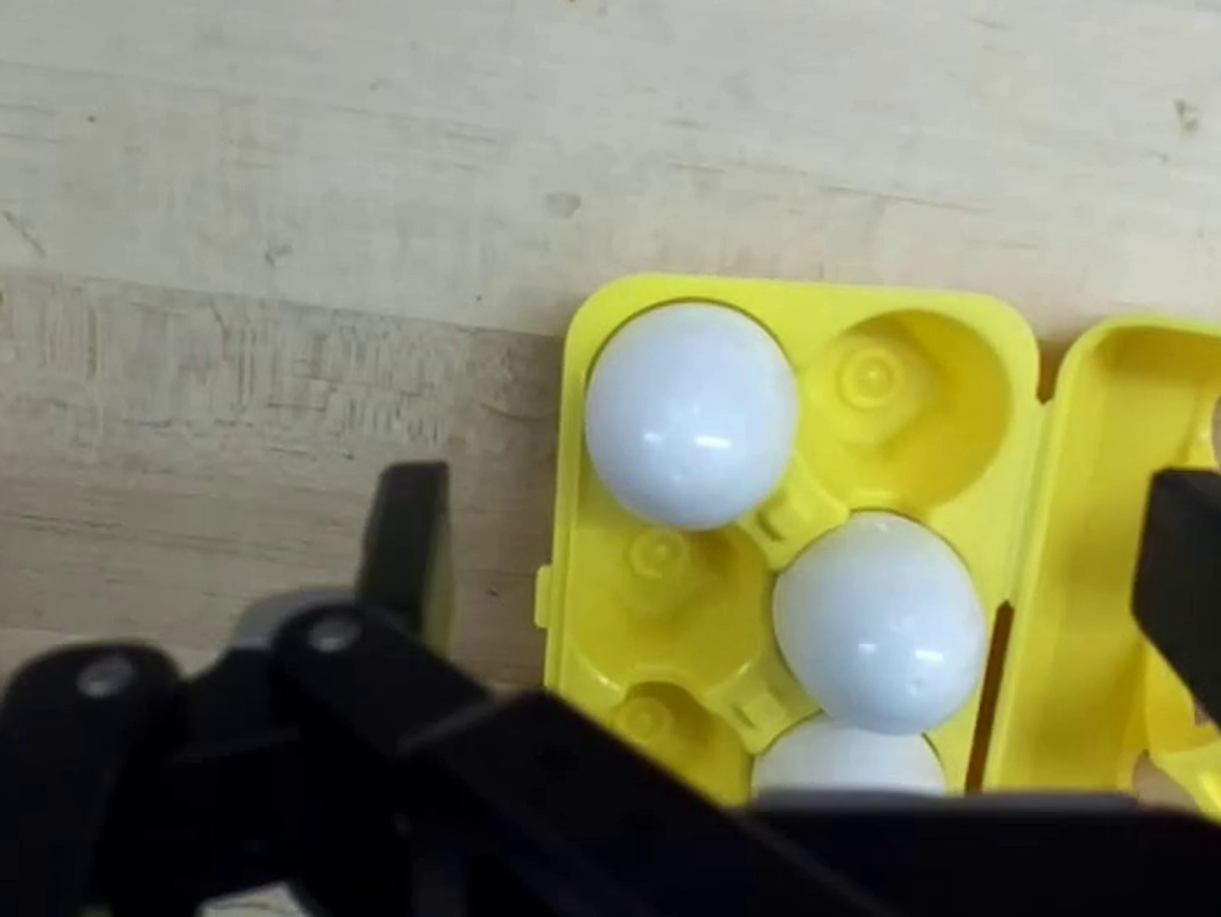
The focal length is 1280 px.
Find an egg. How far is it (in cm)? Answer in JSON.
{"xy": [691, 415], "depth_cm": 25.2}
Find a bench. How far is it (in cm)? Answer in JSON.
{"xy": [165, 11], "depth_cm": 27.9}
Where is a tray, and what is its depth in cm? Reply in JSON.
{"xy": [919, 424], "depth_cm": 30.3}
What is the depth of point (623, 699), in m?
0.31
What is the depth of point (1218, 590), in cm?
14.2
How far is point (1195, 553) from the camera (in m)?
0.15
